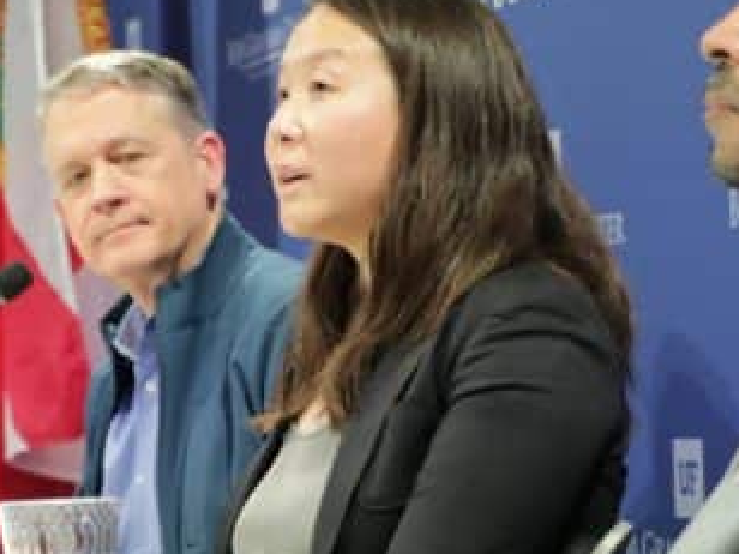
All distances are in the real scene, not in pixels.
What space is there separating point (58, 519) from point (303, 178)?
91cm

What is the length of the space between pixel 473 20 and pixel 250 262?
652 millimetres

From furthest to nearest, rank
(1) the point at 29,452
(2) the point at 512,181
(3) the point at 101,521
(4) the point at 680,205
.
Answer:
(1) the point at 29,452, (4) the point at 680,205, (2) the point at 512,181, (3) the point at 101,521

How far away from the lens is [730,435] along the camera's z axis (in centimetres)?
325

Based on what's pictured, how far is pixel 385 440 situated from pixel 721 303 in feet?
2.58

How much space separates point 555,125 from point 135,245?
69 cm

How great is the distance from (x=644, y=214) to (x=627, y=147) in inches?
4.0

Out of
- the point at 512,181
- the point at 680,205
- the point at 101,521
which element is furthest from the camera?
the point at 680,205

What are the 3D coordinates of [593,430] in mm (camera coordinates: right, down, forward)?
(204, 141, 2508)

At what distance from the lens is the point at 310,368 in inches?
113

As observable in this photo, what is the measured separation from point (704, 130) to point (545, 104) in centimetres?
50

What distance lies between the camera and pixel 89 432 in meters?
3.44

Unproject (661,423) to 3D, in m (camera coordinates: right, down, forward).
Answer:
(0.36, 0.18, 3.42)

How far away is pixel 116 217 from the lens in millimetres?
3337

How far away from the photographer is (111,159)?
336cm

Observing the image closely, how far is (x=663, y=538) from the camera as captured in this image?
3.37 m

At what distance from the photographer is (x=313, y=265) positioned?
2.93 metres

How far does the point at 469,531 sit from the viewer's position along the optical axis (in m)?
2.44

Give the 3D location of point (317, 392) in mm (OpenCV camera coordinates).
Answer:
(-53, 119, 2799)

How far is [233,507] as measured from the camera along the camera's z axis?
289cm

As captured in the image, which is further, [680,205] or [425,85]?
[680,205]

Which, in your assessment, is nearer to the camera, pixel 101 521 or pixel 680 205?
pixel 101 521

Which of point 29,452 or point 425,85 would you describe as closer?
point 425,85
